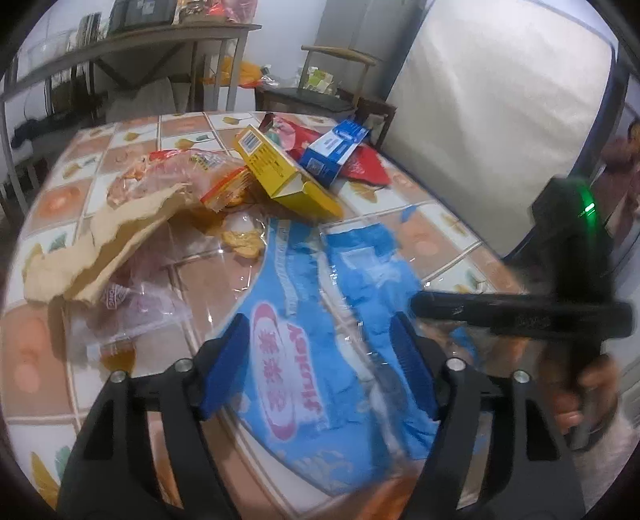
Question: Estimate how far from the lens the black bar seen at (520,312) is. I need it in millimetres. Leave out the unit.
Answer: 98

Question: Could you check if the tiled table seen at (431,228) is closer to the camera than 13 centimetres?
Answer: No

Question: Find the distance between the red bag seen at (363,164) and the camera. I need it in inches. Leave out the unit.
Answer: 14.9

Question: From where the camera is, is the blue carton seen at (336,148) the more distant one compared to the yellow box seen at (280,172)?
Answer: Yes

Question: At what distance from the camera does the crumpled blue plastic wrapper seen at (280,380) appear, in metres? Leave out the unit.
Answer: 0.138

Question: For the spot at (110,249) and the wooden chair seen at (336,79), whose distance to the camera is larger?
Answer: wooden chair seen at (336,79)

